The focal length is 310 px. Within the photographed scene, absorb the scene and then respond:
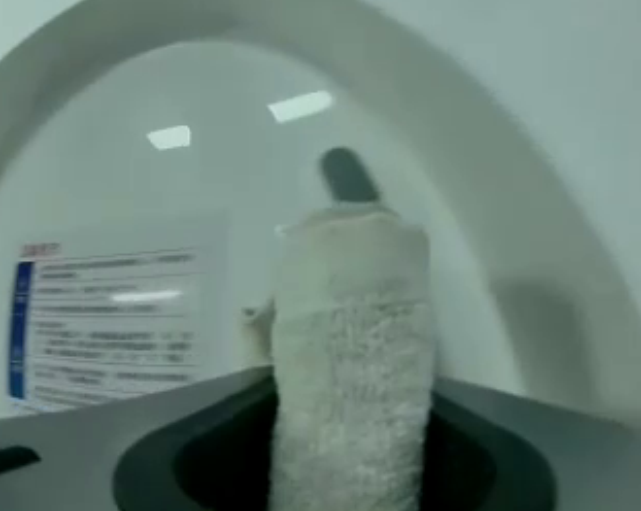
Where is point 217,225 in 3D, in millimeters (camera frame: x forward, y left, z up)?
(138, 47, 13)

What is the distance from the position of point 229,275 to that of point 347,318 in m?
0.070

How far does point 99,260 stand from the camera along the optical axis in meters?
0.142

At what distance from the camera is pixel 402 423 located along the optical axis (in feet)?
0.256

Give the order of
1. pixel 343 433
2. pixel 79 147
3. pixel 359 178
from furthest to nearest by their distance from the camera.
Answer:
pixel 79 147 → pixel 359 178 → pixel 343 433

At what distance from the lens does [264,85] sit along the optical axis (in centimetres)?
15.1

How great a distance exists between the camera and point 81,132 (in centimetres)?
16.1

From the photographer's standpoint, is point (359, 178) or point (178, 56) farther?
point (178, 56)

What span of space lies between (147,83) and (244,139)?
89mm

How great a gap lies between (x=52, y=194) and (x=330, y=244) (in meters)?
0.180

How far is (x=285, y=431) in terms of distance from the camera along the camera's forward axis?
0.272 ft

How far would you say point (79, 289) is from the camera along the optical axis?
140 millimetres

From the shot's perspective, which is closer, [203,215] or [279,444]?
[279,444]

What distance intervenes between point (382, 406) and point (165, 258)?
112mm

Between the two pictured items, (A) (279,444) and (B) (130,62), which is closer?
(A) (279,444)

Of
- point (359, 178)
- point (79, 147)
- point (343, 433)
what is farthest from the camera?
point (79, 147)

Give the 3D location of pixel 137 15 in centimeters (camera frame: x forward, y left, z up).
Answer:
(16.4, 13.1, 16.4)

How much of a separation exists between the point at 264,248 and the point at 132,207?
7.7cm

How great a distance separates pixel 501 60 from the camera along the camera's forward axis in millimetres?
213

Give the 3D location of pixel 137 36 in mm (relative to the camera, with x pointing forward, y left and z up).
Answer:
(171, 132, 151)

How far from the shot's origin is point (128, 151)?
0.507 ft

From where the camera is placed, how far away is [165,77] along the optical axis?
6.47 inches

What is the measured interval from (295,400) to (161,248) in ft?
0.323
